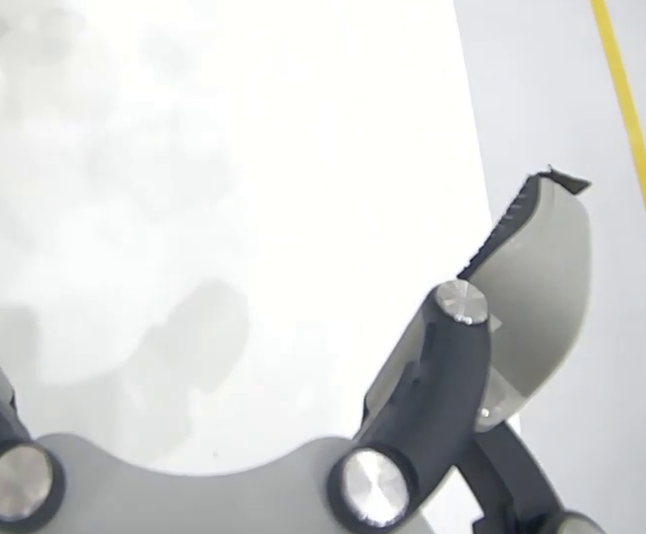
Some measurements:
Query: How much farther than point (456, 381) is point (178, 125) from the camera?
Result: roughly 158 mm
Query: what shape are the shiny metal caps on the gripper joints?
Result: They're round, like flat discs.
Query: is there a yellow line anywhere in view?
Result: yes, at the upper right
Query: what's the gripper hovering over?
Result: a bare, bright white surface
